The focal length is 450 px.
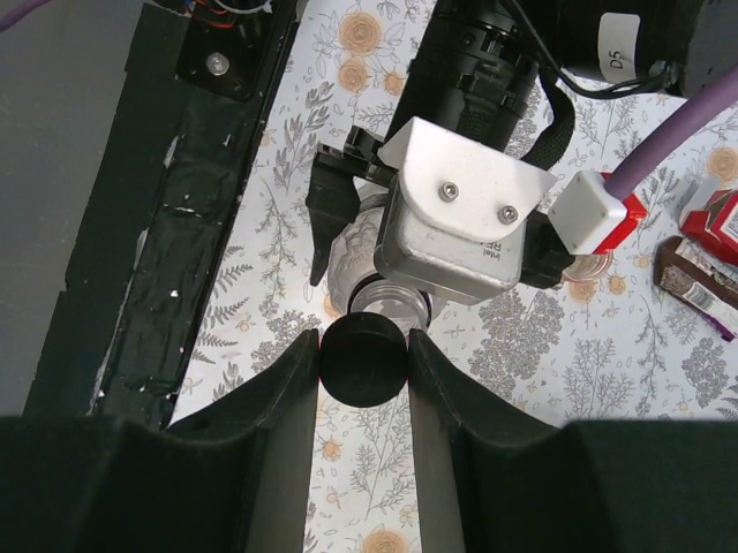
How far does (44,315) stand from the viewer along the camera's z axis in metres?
0.40

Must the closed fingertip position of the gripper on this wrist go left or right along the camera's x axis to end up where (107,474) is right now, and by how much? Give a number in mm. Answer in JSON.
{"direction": "left", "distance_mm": 19}

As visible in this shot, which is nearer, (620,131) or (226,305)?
(226,305)

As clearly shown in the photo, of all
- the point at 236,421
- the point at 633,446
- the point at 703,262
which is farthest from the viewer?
the point at 703,262

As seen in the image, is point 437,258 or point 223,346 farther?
point 223,346

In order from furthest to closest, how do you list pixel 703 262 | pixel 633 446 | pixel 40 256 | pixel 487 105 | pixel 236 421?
pixel 703 262 → pixel 40 256 → pixel 487 105 → pixel 236 421 → pixel 633 446

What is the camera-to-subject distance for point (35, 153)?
39.6 centimetres

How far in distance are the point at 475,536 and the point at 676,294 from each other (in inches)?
19.51

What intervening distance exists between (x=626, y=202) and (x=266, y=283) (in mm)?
344

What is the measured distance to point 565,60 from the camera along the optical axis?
0.583ft

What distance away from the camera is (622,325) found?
47.0 centimetres

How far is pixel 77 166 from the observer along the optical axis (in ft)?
1.31

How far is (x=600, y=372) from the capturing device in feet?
1.54

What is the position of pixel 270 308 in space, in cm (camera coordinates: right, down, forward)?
(-9.3, 2.5, 42.5)

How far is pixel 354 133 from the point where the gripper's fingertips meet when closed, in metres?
0.14

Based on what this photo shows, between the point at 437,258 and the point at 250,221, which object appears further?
the point at 250,221

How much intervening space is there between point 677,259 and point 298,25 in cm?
43.8

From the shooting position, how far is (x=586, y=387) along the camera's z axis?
0.47 metres

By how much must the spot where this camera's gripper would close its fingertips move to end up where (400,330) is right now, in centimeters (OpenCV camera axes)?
(1.2, -0.3, 0.3)

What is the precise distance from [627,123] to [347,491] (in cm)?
46.7

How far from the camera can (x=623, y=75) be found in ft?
0.53

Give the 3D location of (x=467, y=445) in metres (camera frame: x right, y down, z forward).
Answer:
(0.014, 0.023, 0.065)

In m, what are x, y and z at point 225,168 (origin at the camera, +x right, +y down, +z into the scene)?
(-0.133, -0.105, 0.419)

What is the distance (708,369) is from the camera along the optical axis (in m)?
0.48

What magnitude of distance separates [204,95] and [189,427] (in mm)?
410

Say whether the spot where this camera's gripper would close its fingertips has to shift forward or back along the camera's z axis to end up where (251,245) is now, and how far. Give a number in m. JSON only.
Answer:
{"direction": "forward", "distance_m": 0.271}

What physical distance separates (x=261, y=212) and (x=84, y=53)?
0.679 ft
